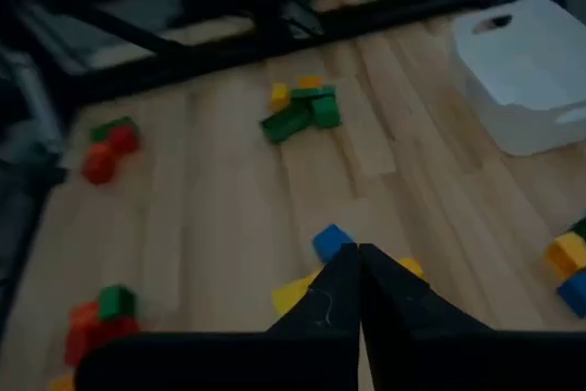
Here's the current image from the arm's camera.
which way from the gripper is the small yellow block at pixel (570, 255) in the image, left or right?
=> right
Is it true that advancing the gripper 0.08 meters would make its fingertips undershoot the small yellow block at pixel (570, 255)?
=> yes
